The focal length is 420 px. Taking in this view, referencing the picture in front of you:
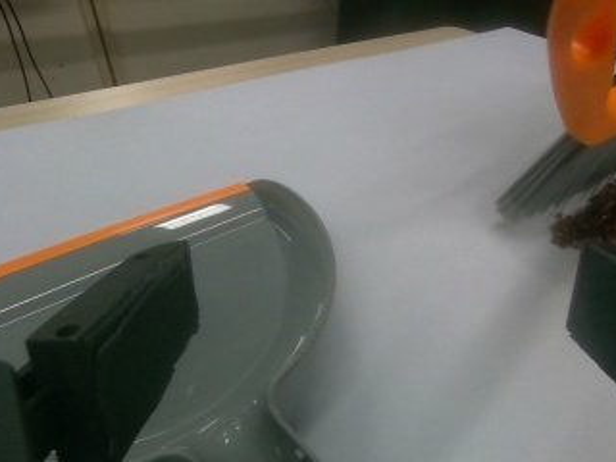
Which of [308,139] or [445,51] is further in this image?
[445,51]

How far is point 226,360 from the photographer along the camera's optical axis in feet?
0.584

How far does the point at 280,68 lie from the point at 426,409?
430 millimetres

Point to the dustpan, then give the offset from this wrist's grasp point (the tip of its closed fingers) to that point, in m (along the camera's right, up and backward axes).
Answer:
(220, 280), offset (-0.061, -0.017, -0.098)

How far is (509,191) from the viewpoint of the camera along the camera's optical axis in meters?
0.244

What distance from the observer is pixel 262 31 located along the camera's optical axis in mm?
1493

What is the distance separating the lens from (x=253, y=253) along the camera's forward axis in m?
0.226

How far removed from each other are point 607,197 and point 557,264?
0.078 metres

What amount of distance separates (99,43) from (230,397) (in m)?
1.373

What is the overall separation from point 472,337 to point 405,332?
3.1 centimetres

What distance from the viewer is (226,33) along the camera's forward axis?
1436 mm

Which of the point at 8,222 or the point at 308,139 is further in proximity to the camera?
the point at 308,139

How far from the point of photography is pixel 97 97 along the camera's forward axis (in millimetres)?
414

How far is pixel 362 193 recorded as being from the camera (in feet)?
0.891

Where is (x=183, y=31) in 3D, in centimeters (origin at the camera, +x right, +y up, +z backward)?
(-39.6, 64.0, -136.7)

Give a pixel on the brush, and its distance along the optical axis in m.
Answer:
(590, 87), 0.168 m

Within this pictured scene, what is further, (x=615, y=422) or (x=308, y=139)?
(x=308, y=139)

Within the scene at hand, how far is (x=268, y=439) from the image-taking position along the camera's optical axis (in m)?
0.153

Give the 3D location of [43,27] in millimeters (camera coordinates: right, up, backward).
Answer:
(-700, 540, -1157)
